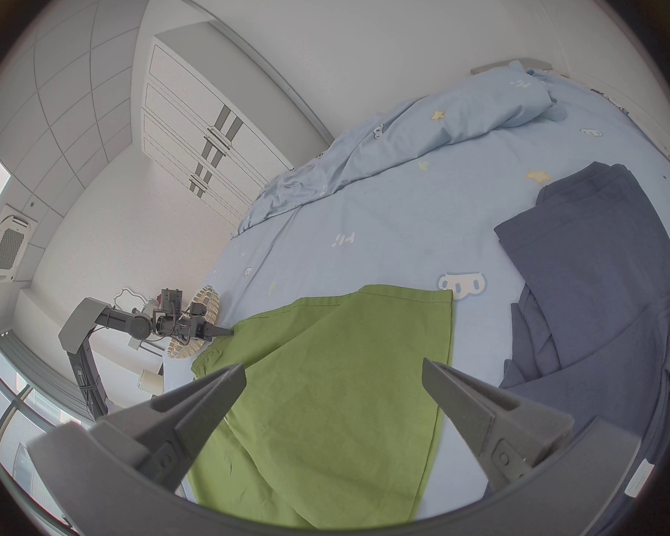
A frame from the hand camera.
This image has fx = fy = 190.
What's the depth to point (331, 397)? A rough figure will do. -> I'd say 17cm.
What's the depth to point (230, 395)? A rough figure will do. -> That's 7cm.
Tell me the distance between the camera and point (219, 167). A rough figure will do. -> I'd estimate 139cm.
For point (387, 136) and point (189, 210), which is farther from the camera? -> Probably point (189, 210).
what depth is point (444, 115) at
A rough figure will do. -> 32cm or so.
From this vantage point, how far off is point (227, 184)? A rough figure will do. -> Looks like 157cm.
